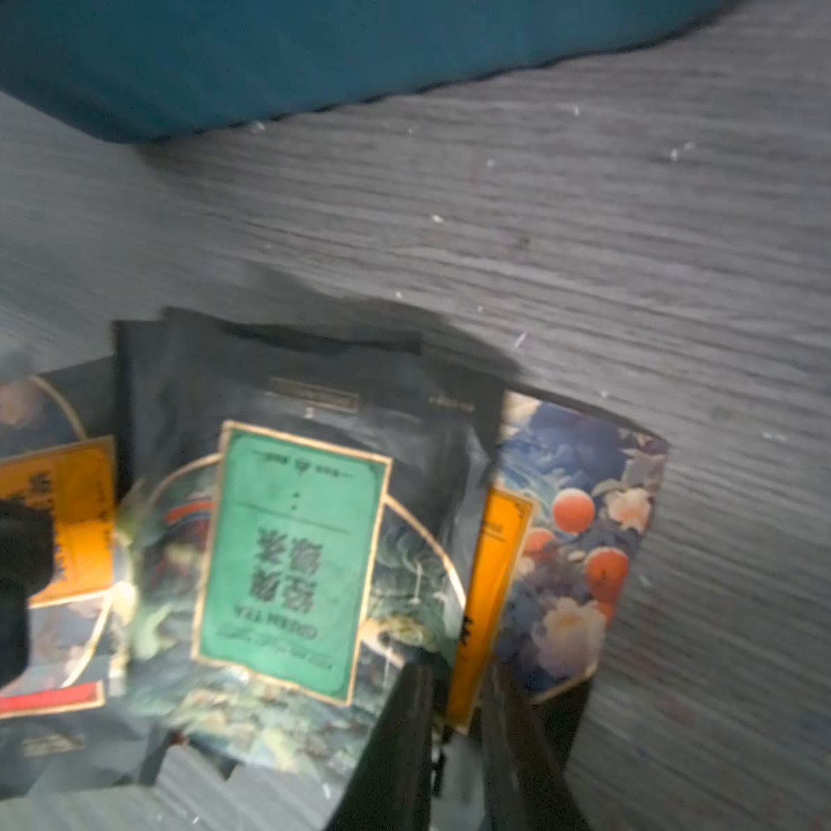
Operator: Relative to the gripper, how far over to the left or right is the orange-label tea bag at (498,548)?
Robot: Right 0.2 inches.
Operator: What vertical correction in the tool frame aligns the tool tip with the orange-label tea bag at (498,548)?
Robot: Up 1.1 inches.
